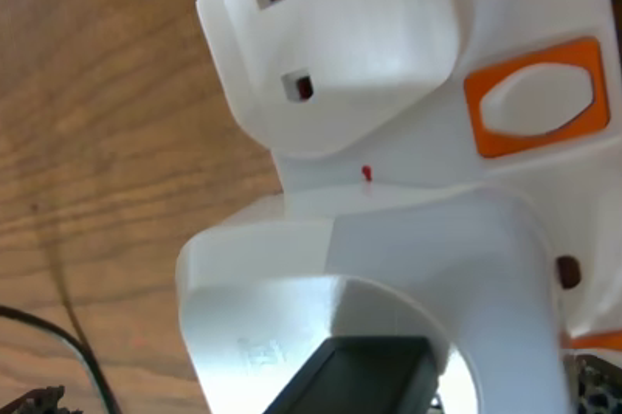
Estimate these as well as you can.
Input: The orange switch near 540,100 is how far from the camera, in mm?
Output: 83 mm
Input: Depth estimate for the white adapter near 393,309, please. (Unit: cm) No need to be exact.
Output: 7 cm
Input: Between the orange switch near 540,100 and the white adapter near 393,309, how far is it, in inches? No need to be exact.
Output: 2 in
